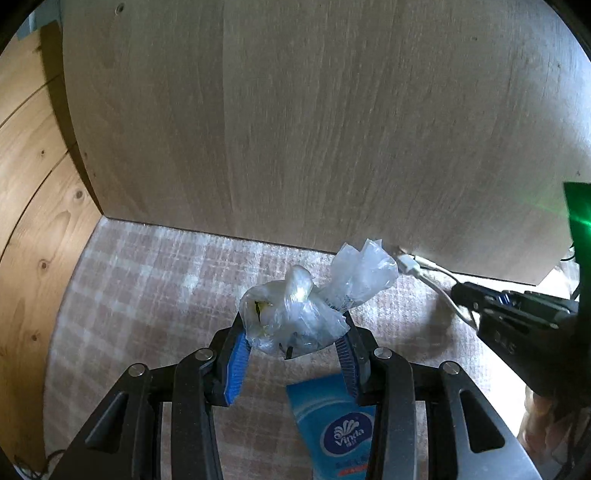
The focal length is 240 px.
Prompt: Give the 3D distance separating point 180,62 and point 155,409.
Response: Close to 0.207 m.

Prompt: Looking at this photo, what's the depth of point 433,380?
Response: Estimated at 0.060 m.

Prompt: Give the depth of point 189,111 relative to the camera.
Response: Roughly 0.160 m.

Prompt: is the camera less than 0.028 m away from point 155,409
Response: nope

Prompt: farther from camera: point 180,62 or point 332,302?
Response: It would be point 180,62.

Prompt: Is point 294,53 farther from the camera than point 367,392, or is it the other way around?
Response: Point 294,53 is the more distant one.

